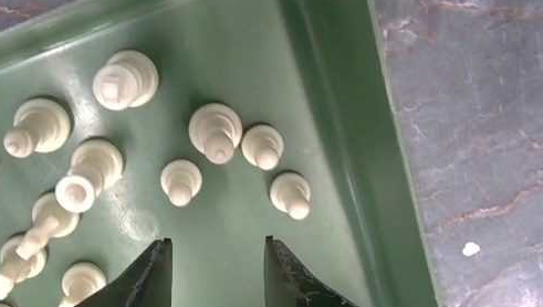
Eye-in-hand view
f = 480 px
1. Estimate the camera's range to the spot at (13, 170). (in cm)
17.4 centimetres or so.
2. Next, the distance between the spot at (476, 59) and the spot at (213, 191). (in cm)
Around 11.2 centimetres.
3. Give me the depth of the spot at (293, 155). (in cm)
The camera is 19.0 centimetres from the spot at (293, 155).
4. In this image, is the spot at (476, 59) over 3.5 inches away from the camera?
Yes.
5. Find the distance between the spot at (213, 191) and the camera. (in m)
I'd say 0.189 metres.
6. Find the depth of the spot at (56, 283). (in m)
The depth is 0.189 metres.
